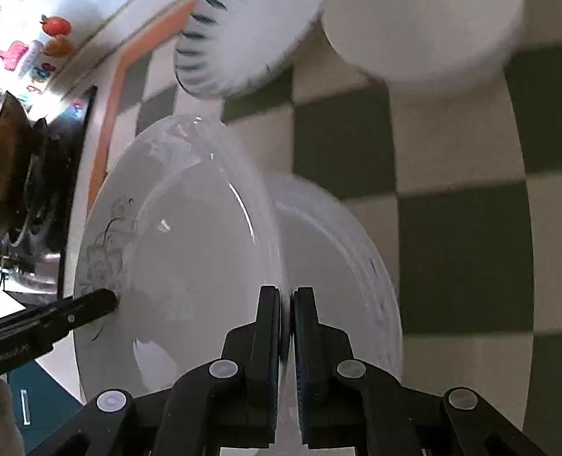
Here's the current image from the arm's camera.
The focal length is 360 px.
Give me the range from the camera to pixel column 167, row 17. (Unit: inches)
The depth is 16.3 in.
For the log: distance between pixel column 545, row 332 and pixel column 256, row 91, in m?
Around 0.269 m, point to point.
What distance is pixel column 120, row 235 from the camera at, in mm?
It's 237 mm away.
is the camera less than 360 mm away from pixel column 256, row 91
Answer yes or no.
yes
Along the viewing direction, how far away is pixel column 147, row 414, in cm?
About 7.0 cm from the camera.
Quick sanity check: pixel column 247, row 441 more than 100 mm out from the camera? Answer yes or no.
no
